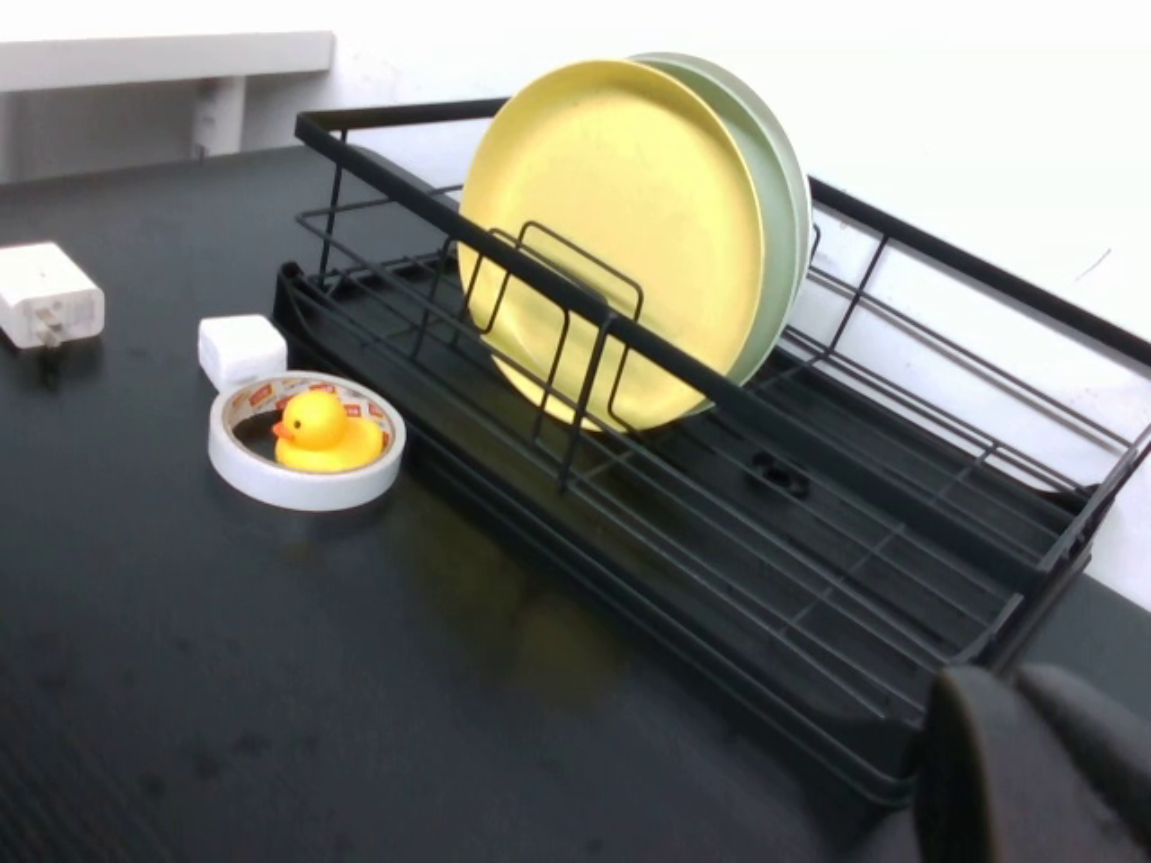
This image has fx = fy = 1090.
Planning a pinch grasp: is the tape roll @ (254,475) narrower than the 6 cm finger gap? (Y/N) N.
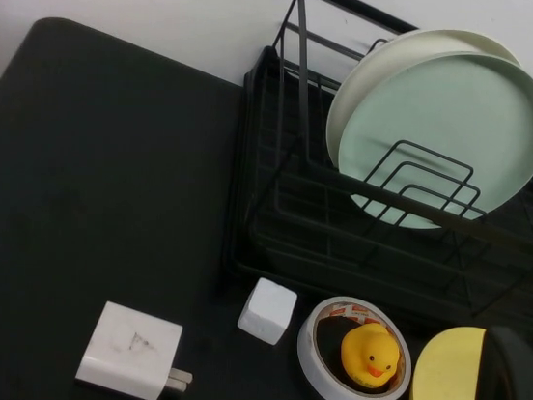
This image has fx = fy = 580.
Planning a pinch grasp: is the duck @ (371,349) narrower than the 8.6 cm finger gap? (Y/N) Y.
